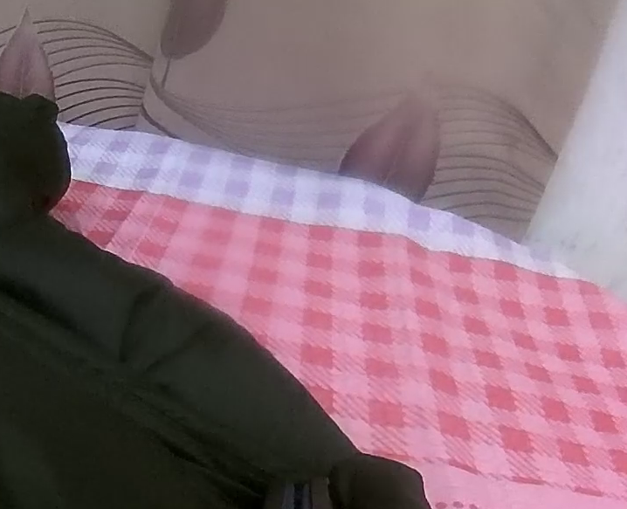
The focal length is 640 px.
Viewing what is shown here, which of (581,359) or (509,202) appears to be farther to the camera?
(509,202)

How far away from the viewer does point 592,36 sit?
30.2cm

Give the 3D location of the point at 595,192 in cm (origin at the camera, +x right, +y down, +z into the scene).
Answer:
(15.6, -3.8, 34.3)

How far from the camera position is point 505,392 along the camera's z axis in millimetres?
240

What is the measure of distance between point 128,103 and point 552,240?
25.1 cm

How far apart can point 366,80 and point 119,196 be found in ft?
0.444

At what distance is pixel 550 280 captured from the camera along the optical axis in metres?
0.334

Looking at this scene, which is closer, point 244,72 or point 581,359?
point 581,359

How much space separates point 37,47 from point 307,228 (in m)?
0.195

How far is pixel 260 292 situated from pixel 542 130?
0.175 meters

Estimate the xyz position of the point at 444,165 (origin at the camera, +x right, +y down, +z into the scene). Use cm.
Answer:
(6.9, -4.8, 34.5)

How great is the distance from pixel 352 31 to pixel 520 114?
9.5cm

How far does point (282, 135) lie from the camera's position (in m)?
0.353

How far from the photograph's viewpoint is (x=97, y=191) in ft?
1.015

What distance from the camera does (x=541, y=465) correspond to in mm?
204

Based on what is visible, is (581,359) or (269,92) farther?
(269,92)

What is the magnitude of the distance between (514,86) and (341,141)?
0.095 m

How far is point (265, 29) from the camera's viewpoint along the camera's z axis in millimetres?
325

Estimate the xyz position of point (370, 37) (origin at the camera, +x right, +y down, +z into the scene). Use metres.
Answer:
(0.028, -0.109, 0.317)

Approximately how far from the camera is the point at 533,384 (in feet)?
0.819

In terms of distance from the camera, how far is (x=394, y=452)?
199mm
